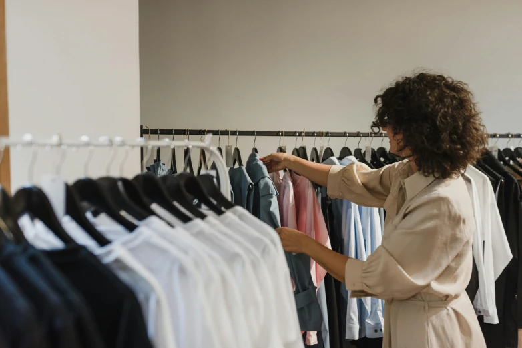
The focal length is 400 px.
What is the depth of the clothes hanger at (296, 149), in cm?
185.4
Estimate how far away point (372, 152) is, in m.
1.95
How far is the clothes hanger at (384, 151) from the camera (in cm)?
197.8
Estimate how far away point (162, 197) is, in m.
0.83
